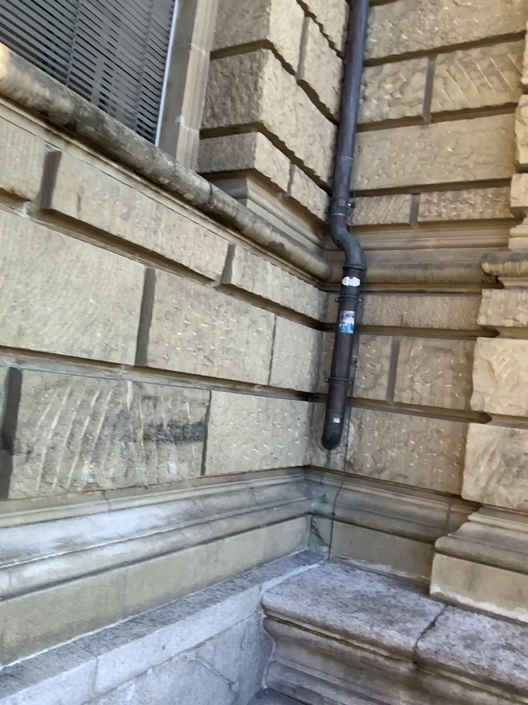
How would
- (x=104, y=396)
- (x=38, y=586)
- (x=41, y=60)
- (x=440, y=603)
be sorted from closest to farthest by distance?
(x=38, y=586) → (x=104, y=396) → (x=41, y=60) → (x=440, y=603)

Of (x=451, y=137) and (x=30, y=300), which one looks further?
(x=451, y=137)

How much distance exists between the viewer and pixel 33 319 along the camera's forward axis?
2008 mm

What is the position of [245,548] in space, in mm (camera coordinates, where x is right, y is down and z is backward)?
(-99, 1104, -3164)

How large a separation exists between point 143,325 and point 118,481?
2.19 ft

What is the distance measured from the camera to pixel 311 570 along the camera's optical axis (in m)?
3.44

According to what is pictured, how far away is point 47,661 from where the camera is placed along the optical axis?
76.5 inches

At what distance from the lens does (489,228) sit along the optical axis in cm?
381

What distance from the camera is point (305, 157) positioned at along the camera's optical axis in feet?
12.8

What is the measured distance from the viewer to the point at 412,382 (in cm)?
381

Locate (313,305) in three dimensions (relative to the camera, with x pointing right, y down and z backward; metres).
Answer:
(0.34, -0.27, -3.96)

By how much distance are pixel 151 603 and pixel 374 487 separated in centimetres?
186

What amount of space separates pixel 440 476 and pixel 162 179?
96.1 inches

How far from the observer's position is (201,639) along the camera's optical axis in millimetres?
2566

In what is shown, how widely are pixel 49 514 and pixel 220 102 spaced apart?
2.59 m

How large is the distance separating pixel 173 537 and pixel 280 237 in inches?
74.7

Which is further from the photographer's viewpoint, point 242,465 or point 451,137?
point 451,137

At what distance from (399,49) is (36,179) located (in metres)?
3.32

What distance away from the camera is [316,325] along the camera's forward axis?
400cm

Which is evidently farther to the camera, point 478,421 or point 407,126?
point 407,126

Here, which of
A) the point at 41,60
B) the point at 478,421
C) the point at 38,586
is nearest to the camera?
the point at 38,586

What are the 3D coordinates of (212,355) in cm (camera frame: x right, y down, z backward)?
(-26, 5, -295)

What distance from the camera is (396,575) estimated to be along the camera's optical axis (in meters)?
3.55
